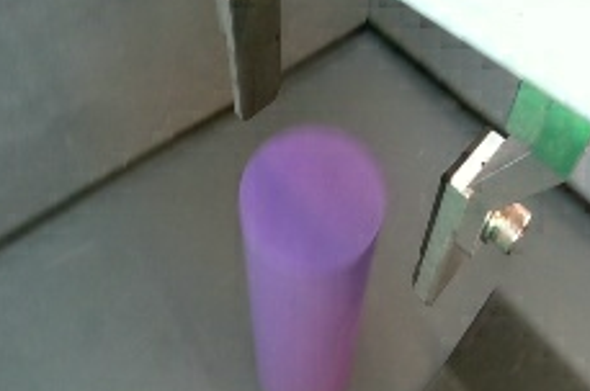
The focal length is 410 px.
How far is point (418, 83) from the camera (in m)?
0.337
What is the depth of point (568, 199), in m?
0.284
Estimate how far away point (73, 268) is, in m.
0.240
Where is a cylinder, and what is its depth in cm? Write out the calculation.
Pixel: (310, 199)
Edges: (248, 272), (367, 272)
Apparent span = 367 - 248 = 119 px
Actual span ≈ 4.1 cm
Depth = focal length × actual span / apparent span = 410 × 4.1 / 119 = 14.1 cm
